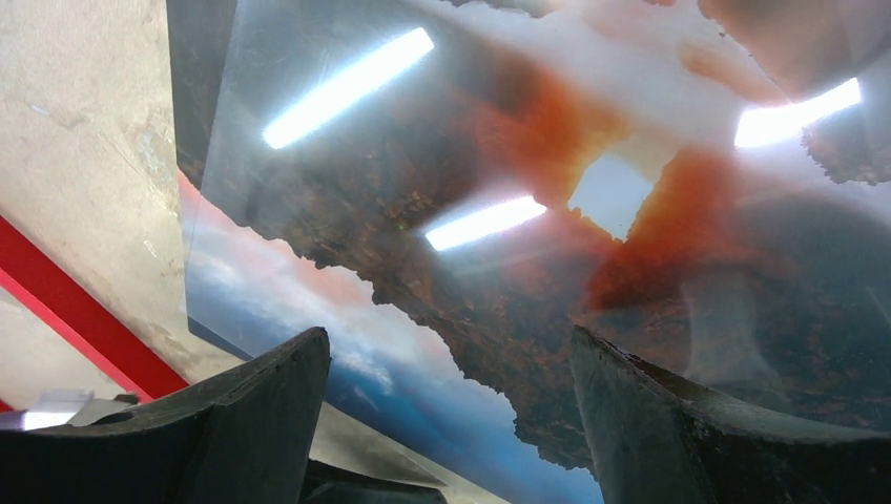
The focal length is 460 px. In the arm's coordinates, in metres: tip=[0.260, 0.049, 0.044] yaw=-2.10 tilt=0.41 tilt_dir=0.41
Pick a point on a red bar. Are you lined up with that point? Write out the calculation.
Red bar: at (35, 280)
Where the gripper would land: (474, 288)
Offset right in the image ~ -0.259 m
Offset up in the image ~ -0.050 m
Image right, in the arm's axes = (cos(yaw), sin(yaw)) = (cos(-2.10), sin(-2.10)) = (-0.505, -0.863)
Image up, in the arm's axes = (-sin(yaw), cos(yaw)) = (0.863, -0.505)
Move = offset right * image right + offset up * image up = -0.259 * (-0.505, -0.863) + (-0.050) * (0.863, -0.505) = (0.088, 0.249) m
Goal = tip + move = (0.260, 0.049) + (0.088, 0.249) = (0.348, 0.298) m
Length of the move = sqrt(0.088**2 + 0.249**2) = 0.264 m
Lined up (within 0.02 m)? 0.264 >= 0.02, so no
